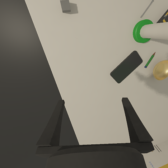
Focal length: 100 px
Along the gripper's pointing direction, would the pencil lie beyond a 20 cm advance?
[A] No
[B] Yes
B
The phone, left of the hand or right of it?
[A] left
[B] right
B
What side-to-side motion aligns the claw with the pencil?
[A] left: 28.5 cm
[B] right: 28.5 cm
B
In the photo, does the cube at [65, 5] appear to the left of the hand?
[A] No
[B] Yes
B
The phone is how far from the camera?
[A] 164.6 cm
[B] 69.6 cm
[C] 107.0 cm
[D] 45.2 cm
D
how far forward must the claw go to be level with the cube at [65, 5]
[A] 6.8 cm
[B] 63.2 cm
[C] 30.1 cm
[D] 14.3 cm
C
